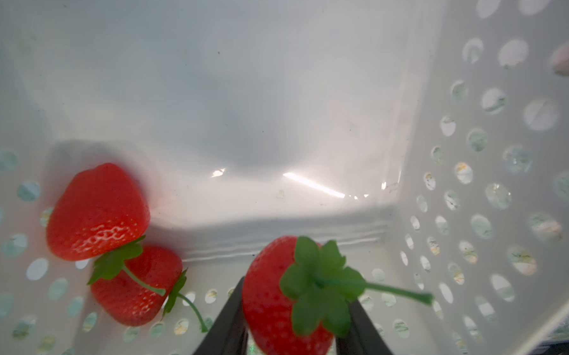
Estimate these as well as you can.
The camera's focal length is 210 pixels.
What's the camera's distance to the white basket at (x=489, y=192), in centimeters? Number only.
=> 8.5
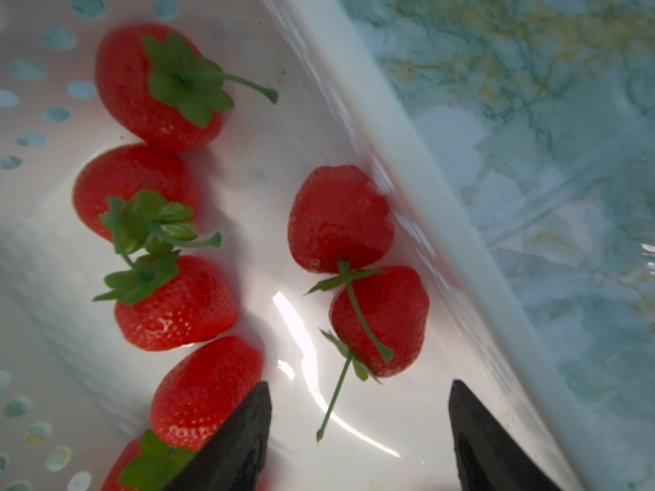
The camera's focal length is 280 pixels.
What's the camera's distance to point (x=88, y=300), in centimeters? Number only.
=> 15.1
